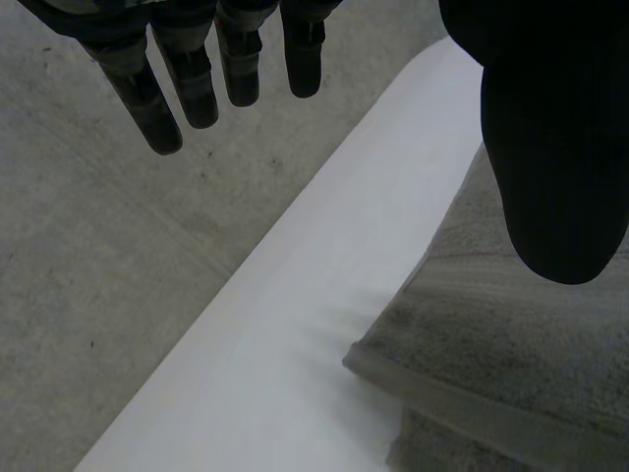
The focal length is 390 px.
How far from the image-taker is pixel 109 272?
0.587 m

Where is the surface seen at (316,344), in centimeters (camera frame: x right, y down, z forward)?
(0.1, 9.2, 33.5)

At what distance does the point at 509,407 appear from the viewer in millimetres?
183

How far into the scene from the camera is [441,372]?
0.224 metres

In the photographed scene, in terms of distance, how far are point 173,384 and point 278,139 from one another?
45.4cm

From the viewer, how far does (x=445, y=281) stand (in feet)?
0.907

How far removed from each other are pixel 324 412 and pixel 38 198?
0.517m

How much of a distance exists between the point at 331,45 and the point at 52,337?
716 mm

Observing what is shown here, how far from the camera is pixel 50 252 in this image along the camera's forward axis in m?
0.550

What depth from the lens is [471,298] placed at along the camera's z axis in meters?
0.248

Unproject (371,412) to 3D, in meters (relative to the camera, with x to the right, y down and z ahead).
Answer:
(0.035, 0.109, 0.241)

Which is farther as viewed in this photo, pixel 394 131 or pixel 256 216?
pixel 256 216

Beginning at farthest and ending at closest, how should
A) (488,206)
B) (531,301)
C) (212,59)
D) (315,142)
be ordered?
1. (315,142)
2. (212,59)
3. (488,206)
4. (531,301)

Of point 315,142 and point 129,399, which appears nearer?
point 129,399

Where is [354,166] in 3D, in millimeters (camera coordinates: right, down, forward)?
(61, -115, 610)

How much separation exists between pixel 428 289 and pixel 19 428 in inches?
23.51

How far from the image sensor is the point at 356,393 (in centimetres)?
26.1

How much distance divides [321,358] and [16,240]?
48.2 cm

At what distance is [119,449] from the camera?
1.596ft

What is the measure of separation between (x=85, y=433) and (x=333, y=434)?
50.3 centimetres

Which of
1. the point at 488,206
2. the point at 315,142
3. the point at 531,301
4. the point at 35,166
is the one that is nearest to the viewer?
the point at 531,301

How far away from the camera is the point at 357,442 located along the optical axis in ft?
0.766

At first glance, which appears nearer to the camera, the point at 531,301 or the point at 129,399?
the point at 531,301
